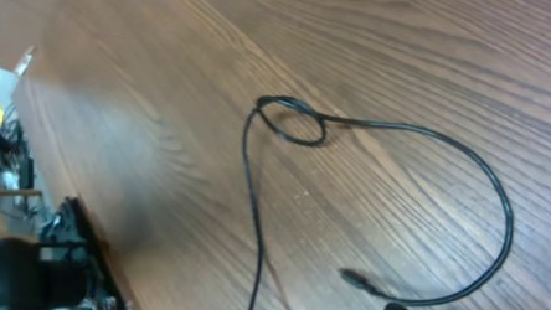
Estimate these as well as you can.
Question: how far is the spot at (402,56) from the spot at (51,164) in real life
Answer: Looks like 24.3 inches.

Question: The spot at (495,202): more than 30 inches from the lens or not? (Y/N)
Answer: N

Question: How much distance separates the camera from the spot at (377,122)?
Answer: About 15.2 inches.

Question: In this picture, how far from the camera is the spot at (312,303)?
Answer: 15.0 inches, roughly.

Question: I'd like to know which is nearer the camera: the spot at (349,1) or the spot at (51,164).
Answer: The closer one is the spot at (349,1).

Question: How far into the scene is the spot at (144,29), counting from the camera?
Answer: It's roughly 25.0 inches from the lens.

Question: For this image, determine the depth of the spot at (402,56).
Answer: I'd estimate 15.5 inches.

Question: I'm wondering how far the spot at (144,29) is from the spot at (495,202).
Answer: About 21.5 inches.

